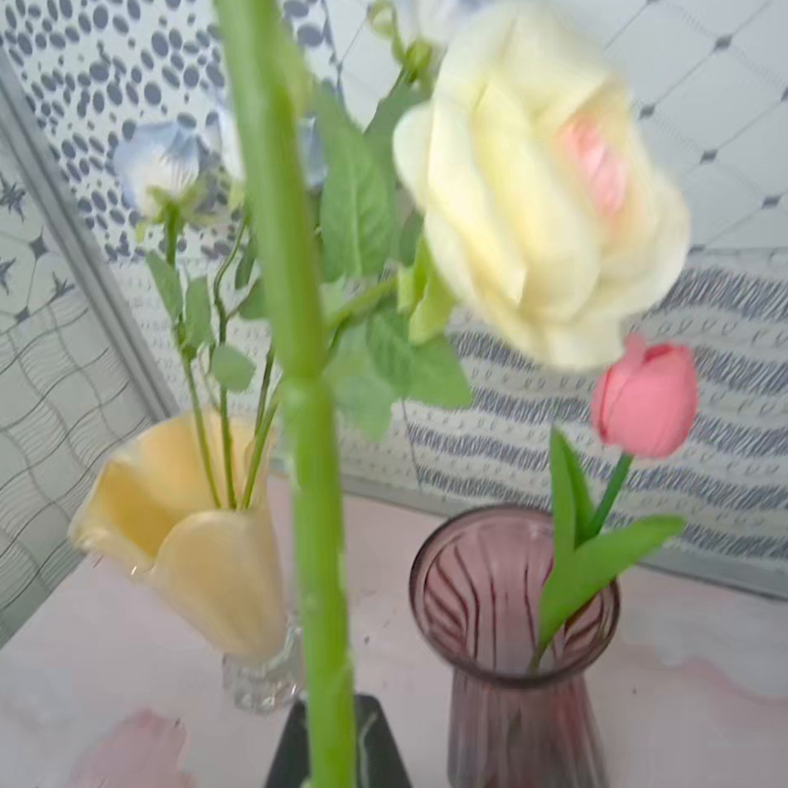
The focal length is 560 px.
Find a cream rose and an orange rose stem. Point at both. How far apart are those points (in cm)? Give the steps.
Cream rose: pixel (554, 213), depth ≈ 15.1 cm
Orange rose stem: pixel (256, 37), depth ≈ 4.3 cm
Offset across the image ≈ 7.1 cm
Depth offset = 15.1 − 4.3 = 10.8 cm
Distance = √(offset across the image² + depth offset²) = √(7.1² + 10.8²) = 12.9 cm
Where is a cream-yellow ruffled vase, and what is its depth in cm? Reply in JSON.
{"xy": [200, 552], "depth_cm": 35.4}
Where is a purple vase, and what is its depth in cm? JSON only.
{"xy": [527, 776], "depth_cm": 30.7}
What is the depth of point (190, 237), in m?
0.594
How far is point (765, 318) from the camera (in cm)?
36.8
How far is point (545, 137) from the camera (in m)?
0.156
